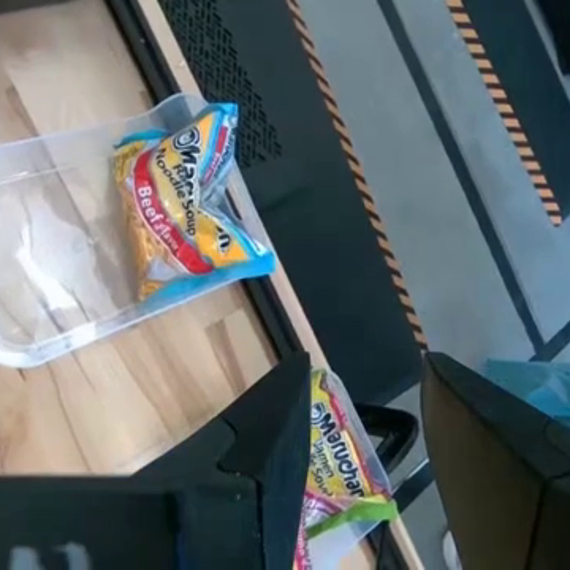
left or right to line up w/ the packet located at (195, 250)?
left

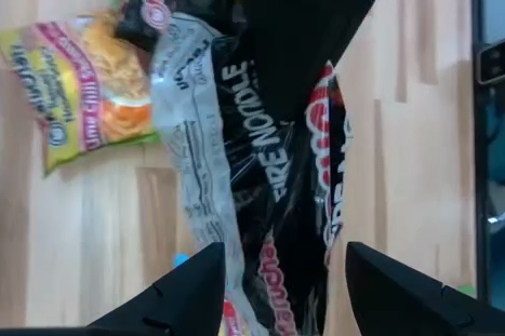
left or right to line up w/ the packet located at (78, 68)?
left

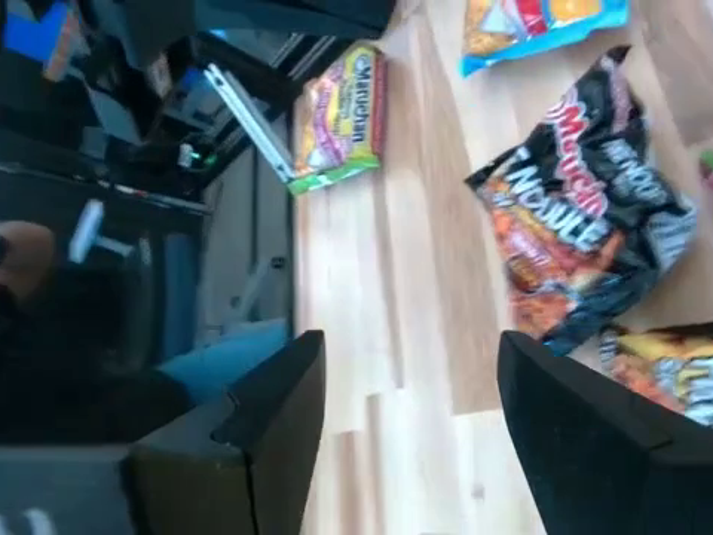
left or right to line up w/ the packet located at (593, 220)?
right

